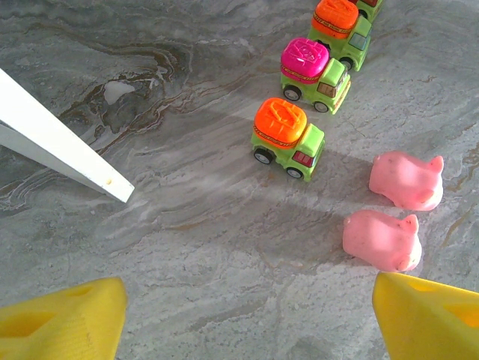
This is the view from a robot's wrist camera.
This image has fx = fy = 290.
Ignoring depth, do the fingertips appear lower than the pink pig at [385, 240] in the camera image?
Yes

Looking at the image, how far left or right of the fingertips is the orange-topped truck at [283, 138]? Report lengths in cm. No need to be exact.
Right: 2 cm

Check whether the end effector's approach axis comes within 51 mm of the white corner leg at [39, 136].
No

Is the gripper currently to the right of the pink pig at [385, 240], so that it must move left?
No

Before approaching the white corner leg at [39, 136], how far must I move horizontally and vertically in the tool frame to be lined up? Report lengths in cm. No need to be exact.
Left: 7 cm, up: 4 cm

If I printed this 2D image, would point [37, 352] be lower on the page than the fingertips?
Yes

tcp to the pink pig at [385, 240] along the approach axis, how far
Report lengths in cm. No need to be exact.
~6 cm

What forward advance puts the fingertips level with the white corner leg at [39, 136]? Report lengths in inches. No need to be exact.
~1 in

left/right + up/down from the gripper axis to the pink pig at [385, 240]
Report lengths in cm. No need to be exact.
Right: 8 cm, down: 3 cm

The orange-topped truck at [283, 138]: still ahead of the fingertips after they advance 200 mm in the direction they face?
No

